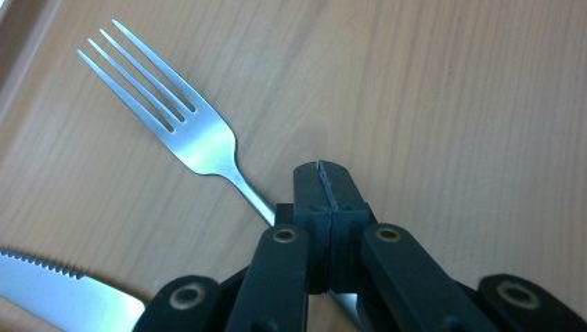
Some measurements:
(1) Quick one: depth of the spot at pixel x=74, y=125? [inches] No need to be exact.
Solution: 5in.
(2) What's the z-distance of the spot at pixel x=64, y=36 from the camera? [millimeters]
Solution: 141mm.
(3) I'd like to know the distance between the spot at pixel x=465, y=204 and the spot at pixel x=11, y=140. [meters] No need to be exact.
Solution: 0.19m.
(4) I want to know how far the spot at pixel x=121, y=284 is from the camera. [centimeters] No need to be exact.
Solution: 12cm.
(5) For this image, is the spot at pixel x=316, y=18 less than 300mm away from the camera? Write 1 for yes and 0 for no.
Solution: 1
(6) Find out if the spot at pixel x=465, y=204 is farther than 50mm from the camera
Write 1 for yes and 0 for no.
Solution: 1
